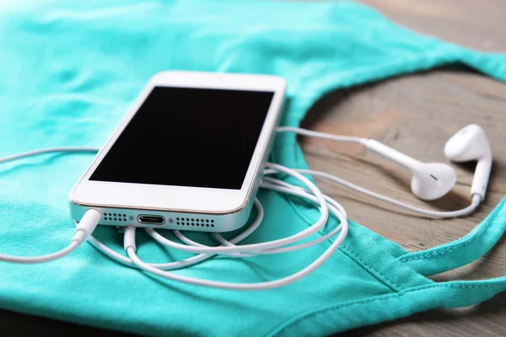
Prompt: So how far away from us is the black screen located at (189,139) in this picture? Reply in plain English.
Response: Estimated at 311 millimetres.

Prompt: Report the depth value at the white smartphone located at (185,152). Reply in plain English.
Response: The camera is 302 millimetres from the white smartphone located at (185,152).

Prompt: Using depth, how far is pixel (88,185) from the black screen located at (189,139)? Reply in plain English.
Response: I'd say 46 millimetres.

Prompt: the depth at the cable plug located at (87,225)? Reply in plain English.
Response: Roughly 268 millimetres from the viewpoint.

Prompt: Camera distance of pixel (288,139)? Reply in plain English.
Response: About 338 millimetres from the camera.

